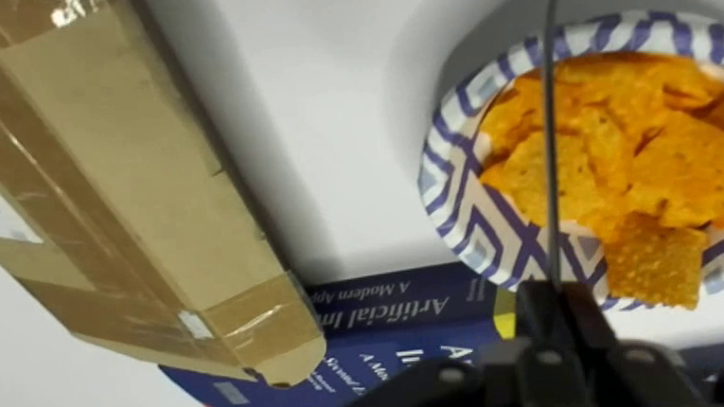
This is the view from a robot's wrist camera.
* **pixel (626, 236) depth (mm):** 297
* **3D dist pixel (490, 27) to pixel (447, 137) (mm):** 44
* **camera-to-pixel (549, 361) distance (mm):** 122
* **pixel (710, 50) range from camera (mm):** 204
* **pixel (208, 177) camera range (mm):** 274
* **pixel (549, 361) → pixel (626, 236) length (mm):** 194
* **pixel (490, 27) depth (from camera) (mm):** 258
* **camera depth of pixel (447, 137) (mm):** 254
